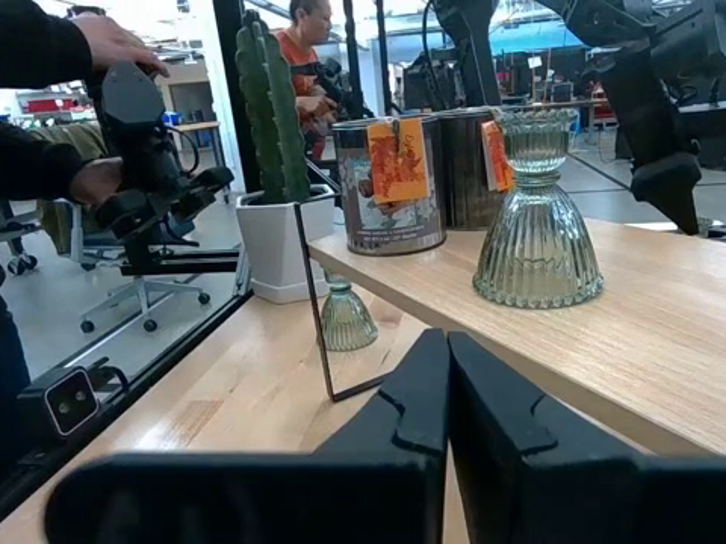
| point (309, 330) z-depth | 23.3 inches |
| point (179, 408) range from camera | 18.4 inches |
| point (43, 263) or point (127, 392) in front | point (127, 392) |
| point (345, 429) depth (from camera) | 2.6 inches |
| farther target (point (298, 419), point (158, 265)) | point (158, 265) |
